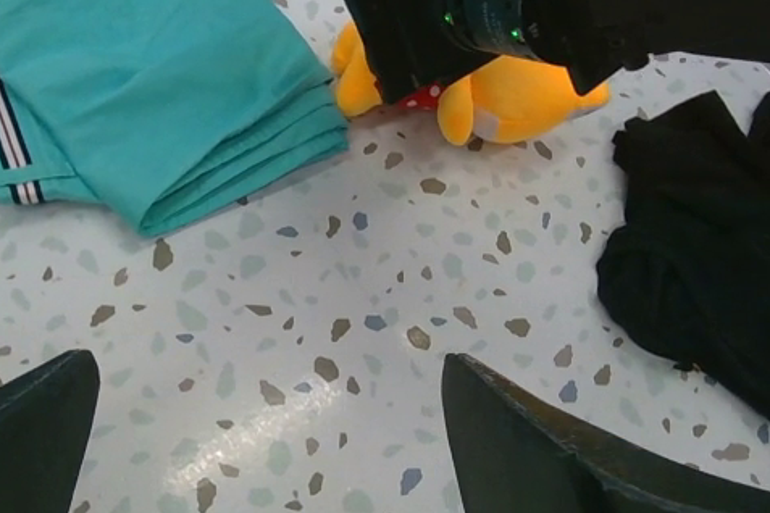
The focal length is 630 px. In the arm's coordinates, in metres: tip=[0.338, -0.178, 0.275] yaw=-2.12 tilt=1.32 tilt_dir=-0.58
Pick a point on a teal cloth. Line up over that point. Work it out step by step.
Teal cloth: at (121, 63)
Going straight down, the gripper lands at: (230, 502)
Offset right in the image ≈ -0.093 m
Offset up in the image ≈ 0.289 m
Image right, in the arm's axes = (cos(yaw), sin(yaw)) = (cos(-2.12), sin(-2.12)) = (-0.522, -0.853)
Image up, in the arm's axes = (-sin(yaw), cos(yaw)) = (0.853, -0.522)
Move = offset right × image right + offset up × image up = -0.093 × (-0.522, -0.853) + 0.289 × (0.853, -0.522) = (0.295, -0.072) m
New position = tip + move = (0.338, -0.178) + (0.295, -0.072) = (0.633, -0.250) m
Distance to move = √(0.295² + (-0.072)²) = 0.304 m
Lined up before the move (within 0.02 m)? 0.304 ≥ 0.02, so no
